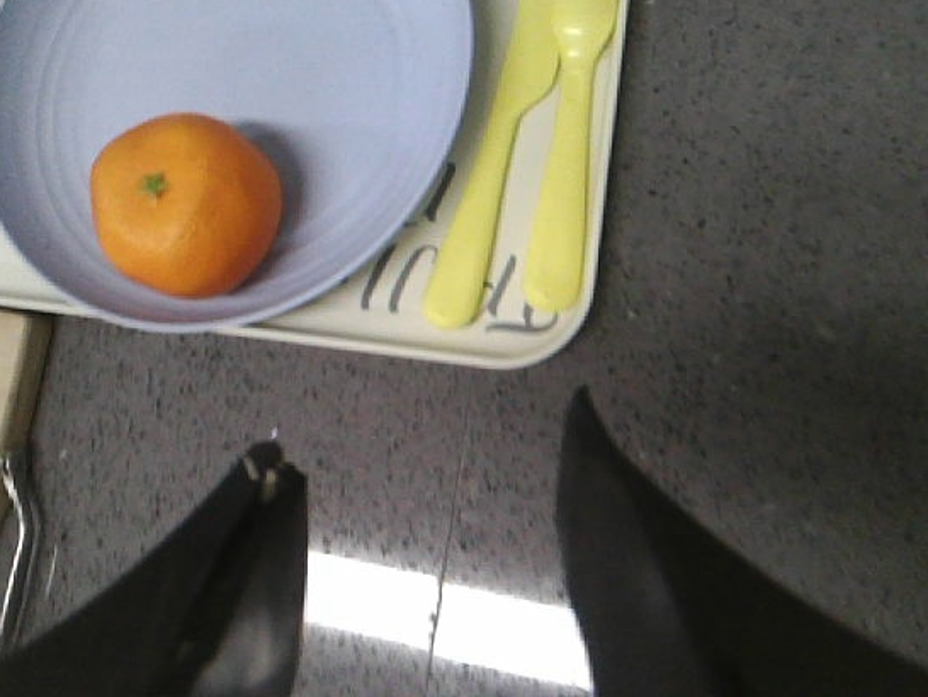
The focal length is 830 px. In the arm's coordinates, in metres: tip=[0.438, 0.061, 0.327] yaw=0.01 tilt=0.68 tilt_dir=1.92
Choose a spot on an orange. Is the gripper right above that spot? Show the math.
Orange: at (186, 196)
Where the gripper would land: (578, 498)
Gap right in the image ≈ -0.124 m
Gap up in the image ≈ 0.108 m
Image right, in the arm's axes = (cos(yaw), sin(yaw)) = (cos(0.01), sin(0.01)) = (1.000, 0.010)
Image up, in the arm's axes = (-sin(yaw), cos(yaw)) = (-0.010, 1.000)
Move = gap right * image right + gap up * image up = -0.124 * (1.000, 0.010) + 0.108 * (-0.010, 1.000) = (-0.125, 0.107) m
Target = tip + move = (0.438, 0.061) + (-0.125, 0.107) = (0.313, 0.168) m
Distance to move = sqrt((-0.125)^2 + 0.107^2) = 0.165 m
Lined up (within 0.02 m)? 0.165 >= 0.02, so no
